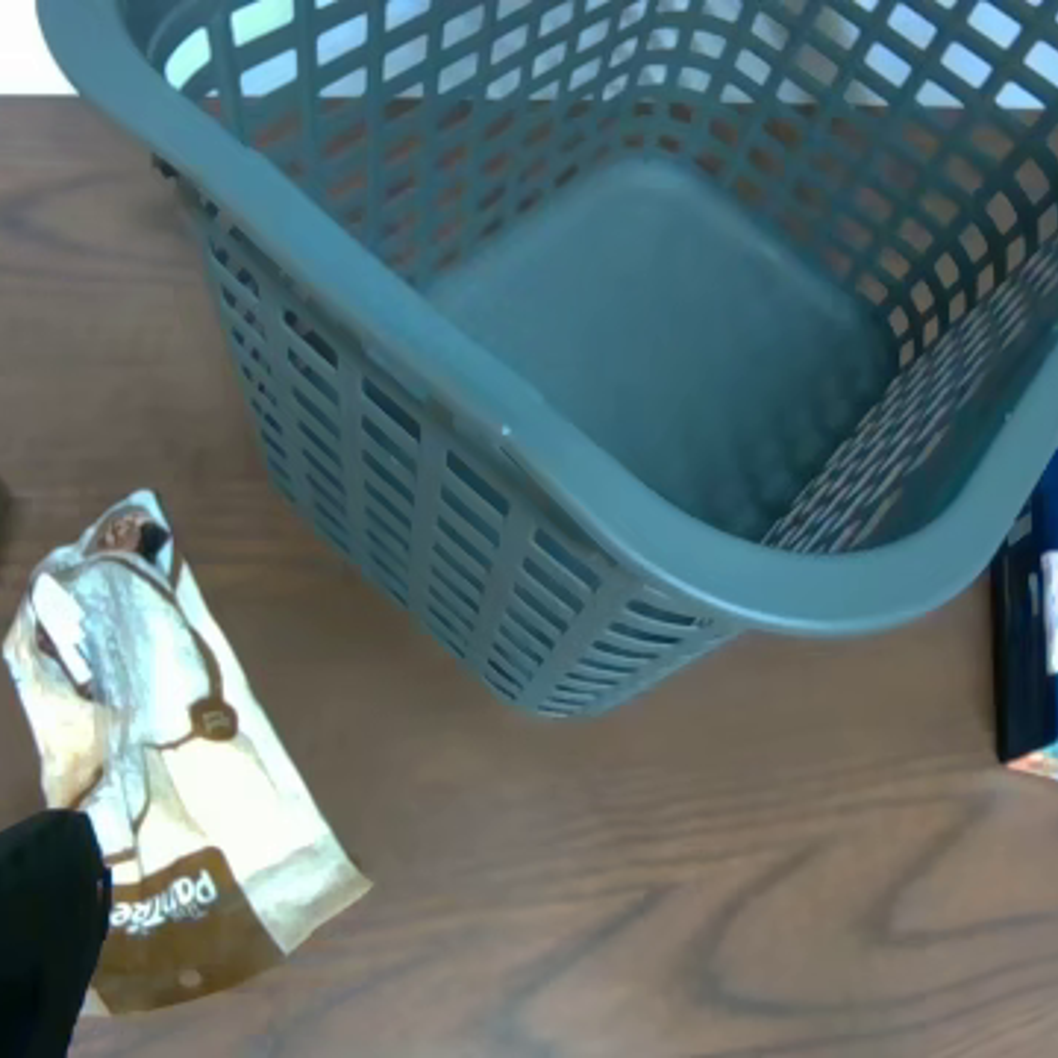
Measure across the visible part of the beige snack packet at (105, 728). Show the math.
True span ≈ 17.9 cm
Edges: (30, 592), (243, 978)
Apparent span = √((243 − 30)² + (978 − 592)²) = 441 px
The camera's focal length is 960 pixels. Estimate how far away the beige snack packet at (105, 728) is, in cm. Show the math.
Depth = focal length × true span / apparent span = 960 × 17.9 / 441 = 39.0 cm
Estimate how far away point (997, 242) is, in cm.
52.3
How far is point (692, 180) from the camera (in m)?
0.62
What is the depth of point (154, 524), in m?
0.46
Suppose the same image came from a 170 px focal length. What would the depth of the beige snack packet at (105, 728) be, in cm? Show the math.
Depth = focal length × true span / apparent span = 170 × 17.9 / 441 = 6.9 cm
